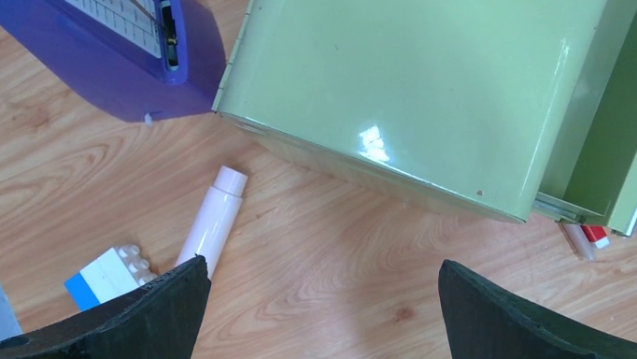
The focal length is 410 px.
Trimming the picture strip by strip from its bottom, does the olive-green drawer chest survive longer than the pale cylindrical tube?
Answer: yes
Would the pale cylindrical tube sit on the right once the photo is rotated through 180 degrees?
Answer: yes
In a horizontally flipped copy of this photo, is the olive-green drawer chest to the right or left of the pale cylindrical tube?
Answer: left
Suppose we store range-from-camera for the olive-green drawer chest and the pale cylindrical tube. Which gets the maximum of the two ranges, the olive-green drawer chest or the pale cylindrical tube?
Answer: the pale cylindrical tube
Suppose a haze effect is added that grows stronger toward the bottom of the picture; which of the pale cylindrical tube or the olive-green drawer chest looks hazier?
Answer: the pale cylindrical tube
